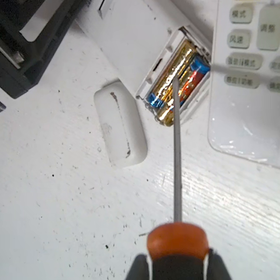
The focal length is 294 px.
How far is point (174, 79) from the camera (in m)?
0.161
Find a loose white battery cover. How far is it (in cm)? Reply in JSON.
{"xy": [120, 122], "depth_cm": 19.4}
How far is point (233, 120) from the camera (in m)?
0.141
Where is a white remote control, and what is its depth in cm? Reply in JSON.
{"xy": [128, 11], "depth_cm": 17.0}
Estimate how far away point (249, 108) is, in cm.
13.5
